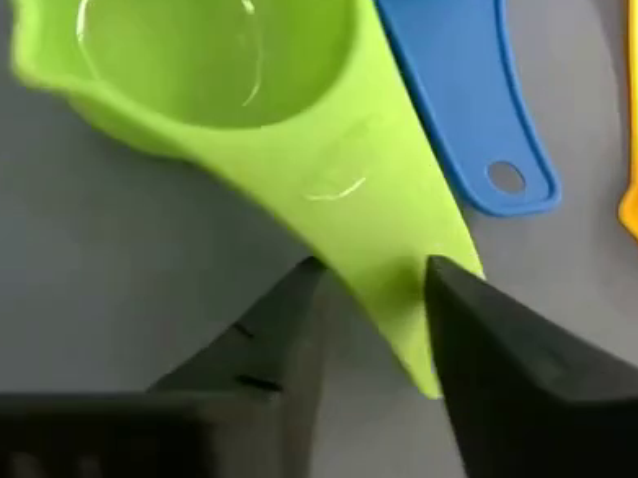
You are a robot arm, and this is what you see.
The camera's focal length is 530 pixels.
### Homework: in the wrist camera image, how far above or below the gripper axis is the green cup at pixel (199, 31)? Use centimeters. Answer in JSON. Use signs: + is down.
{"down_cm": -4.9}

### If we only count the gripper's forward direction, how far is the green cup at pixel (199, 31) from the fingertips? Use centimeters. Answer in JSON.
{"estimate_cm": 2.0}

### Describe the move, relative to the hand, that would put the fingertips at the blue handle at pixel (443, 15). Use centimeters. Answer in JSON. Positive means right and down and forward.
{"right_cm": 2.0, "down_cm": -5.1, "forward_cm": 6.3}

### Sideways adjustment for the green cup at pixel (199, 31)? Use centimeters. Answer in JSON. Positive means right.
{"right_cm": -3.9}

